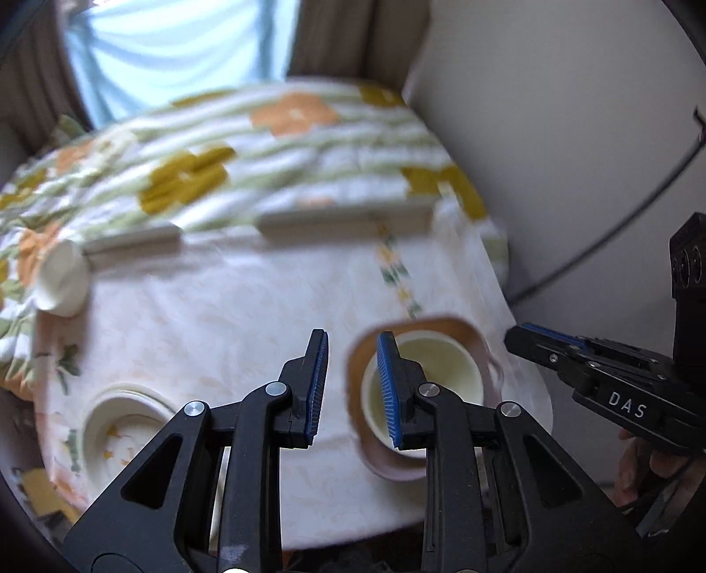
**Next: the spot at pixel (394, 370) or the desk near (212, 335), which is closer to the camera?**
The spot at pixel (394, 370) is nearer.

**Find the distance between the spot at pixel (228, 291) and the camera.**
The camera is 280 mm from the spot at pixel (228, 291).

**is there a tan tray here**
yes

